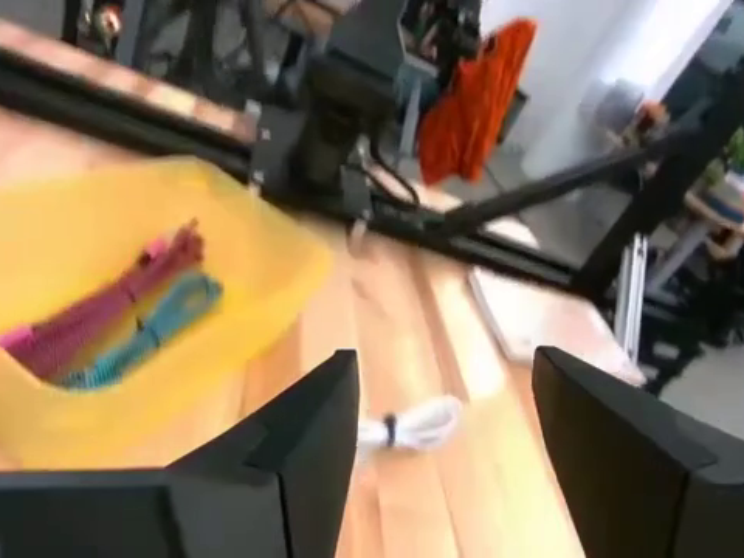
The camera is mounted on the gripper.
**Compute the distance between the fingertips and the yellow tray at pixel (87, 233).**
251 millimeters

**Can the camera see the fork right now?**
no

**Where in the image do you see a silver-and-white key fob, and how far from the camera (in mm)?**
not in view

